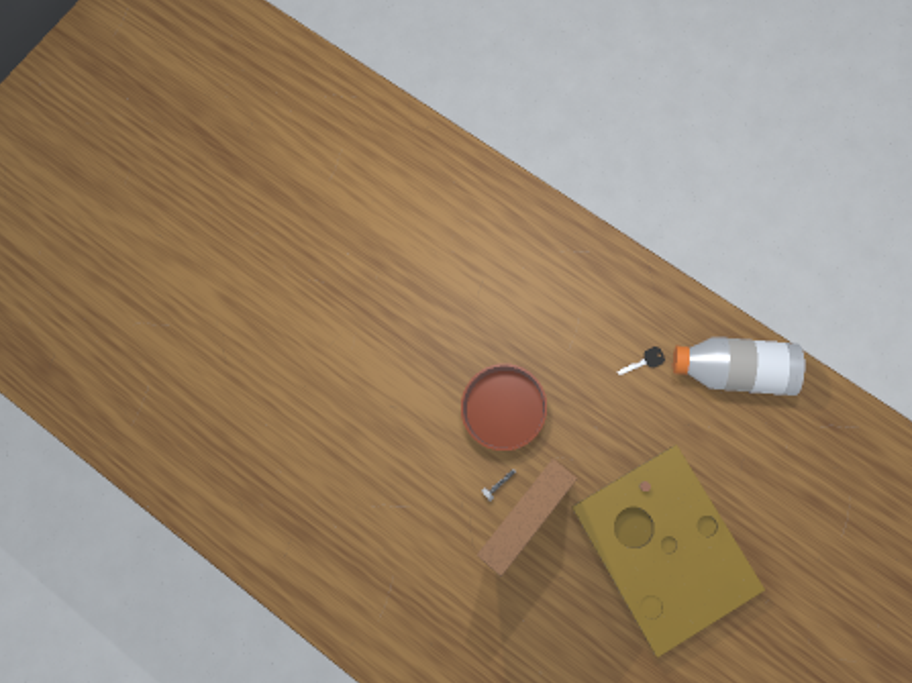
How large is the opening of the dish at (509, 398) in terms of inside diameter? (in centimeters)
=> 8.7 cm
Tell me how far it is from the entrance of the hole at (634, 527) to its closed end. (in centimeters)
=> 1.6 cm
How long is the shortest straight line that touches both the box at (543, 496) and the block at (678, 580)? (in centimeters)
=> 1.7 cm
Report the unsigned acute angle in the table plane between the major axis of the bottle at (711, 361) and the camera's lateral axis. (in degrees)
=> 6 deg
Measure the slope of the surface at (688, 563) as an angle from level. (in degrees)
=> 0 deg
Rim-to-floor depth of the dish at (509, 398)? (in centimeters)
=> 2.3 cm
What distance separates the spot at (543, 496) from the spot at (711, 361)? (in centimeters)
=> 25.8 cm
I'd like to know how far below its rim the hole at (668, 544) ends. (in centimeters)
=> 0.8 cm
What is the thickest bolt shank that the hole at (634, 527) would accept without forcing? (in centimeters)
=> 4.1 cm
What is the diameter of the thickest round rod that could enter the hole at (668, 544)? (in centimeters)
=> 1.7 cm
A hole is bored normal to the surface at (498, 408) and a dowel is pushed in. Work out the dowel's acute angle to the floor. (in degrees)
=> 90 deg
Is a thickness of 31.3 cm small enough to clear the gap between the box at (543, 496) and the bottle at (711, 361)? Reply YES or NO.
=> NO
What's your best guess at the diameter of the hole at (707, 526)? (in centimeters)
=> 2.1 cm
